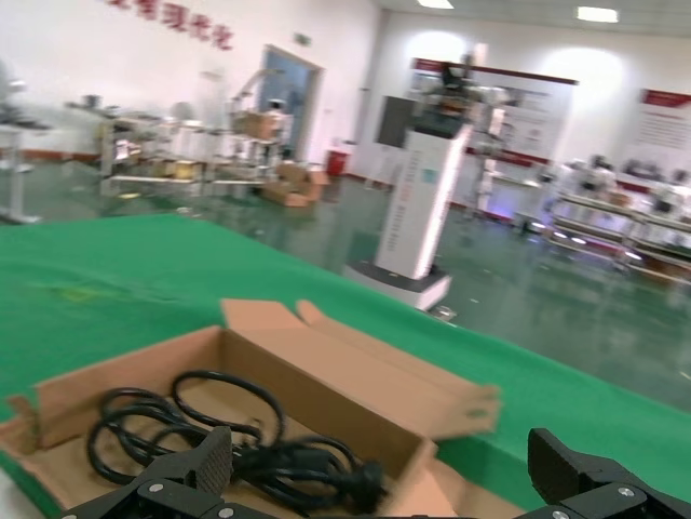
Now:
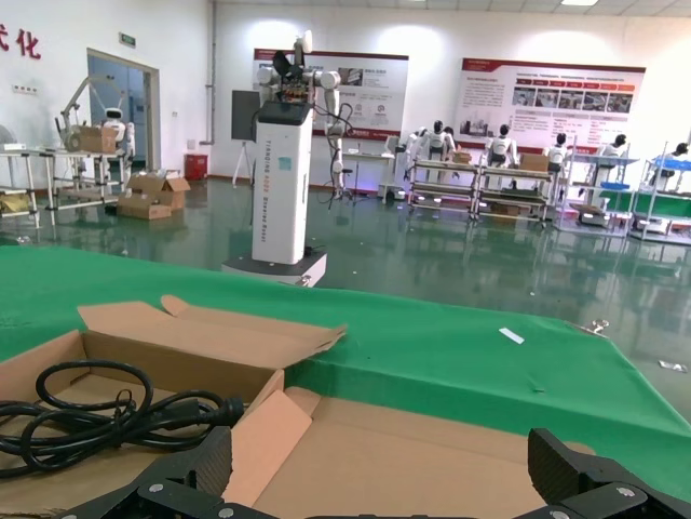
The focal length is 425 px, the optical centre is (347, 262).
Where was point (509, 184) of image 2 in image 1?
[672, 238]
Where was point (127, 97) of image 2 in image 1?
[290, 91]
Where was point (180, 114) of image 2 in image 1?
[333, 112]
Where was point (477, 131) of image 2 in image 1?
[643, 172]
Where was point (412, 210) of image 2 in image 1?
[547, 246]
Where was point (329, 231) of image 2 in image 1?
[452, 251]
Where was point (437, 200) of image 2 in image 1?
[579, 241]
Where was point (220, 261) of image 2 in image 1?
[342, 259]
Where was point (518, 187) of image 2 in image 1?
[684, 244]
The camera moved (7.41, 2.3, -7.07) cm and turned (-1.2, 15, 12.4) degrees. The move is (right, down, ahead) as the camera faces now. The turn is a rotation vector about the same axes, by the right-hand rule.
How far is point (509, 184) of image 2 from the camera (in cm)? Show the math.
Same point in image 1: (672, 238)
Lens distortion: small
With the camera's turn undone = (672, 238) rotated by (1.2, -15, -12.4) degrees = (512, 184)
Shift in x = 512 - 509 = 3 px, too small to triangulate
Estimated depth ≈ 588.9 cm
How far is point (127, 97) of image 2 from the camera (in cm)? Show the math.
Same point in image 1: (290, 91)
Lens distortion: small
With the camera's turn undone = (290, 91) rotated by (1.2, -15, -12.4) degrees = (128, 96)
Shift in x = 128 - 127 = 1 px, too small to triangulate
Estimated depth ≈ 575.7 cm
